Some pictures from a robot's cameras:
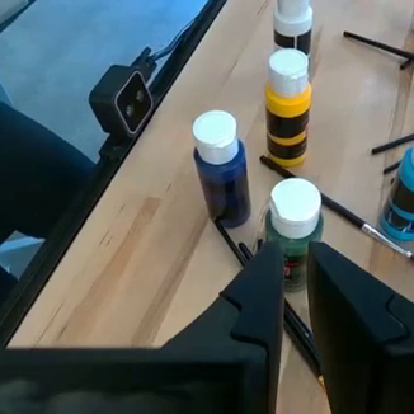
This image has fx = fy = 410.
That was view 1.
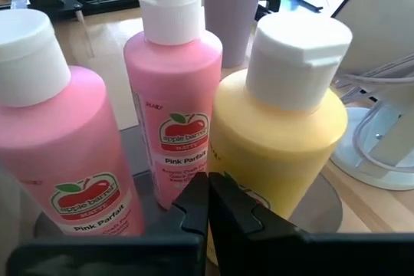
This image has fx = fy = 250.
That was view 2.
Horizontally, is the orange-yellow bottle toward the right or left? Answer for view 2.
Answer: right
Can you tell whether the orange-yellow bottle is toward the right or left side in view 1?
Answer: right
